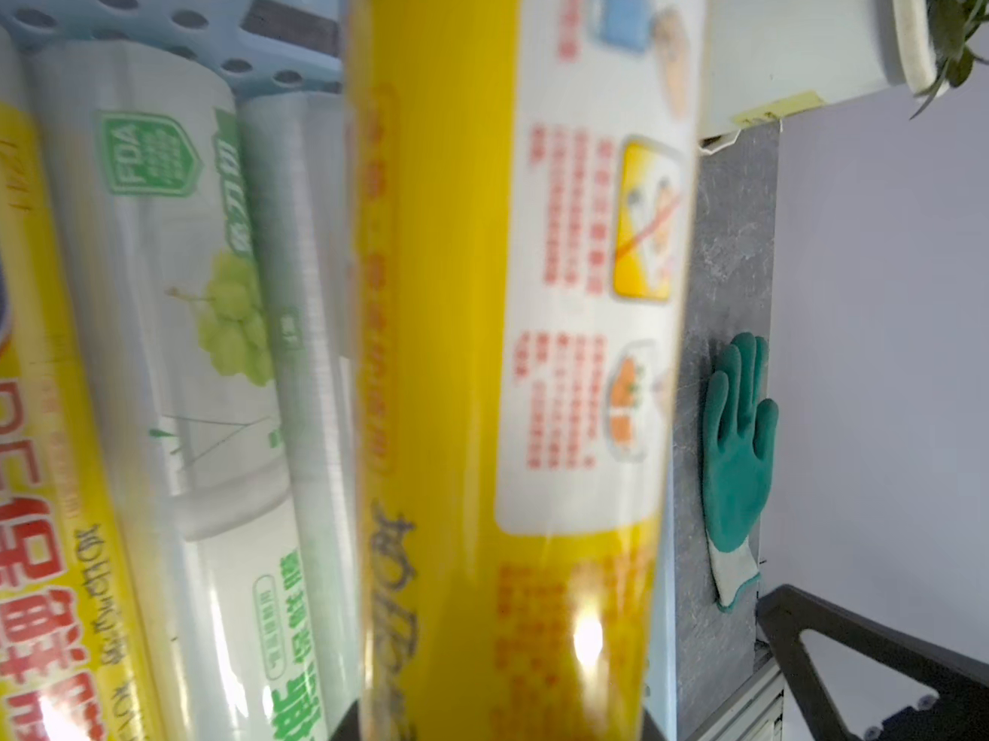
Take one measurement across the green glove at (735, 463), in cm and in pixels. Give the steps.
True span ~ 22.7 cm
Edge pixels: (721, 606), (749, 333)
Span in pixels = sqrt((749 - 721)**2 + (606 - 333)**2) = 274 px
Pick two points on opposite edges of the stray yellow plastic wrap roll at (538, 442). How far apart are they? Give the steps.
True span ~ 3.7 cm
Edge pixels: (360, 442), (669, 442)
Span in pixels = 669 - 360 = 309 px
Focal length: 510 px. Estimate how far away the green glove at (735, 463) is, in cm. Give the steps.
Distance from the camera = focal length * true span / span in pixels = 510 * 22.7 / 274 = 42.3 cm
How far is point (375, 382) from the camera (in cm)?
5.8
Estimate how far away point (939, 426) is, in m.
0.469
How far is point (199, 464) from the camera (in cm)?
14.3
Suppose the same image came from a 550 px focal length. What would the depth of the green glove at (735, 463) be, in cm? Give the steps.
Distance from the camera = focal length * true span / span in pixels = 550 * 22.7 / 274 = 45.6 cm
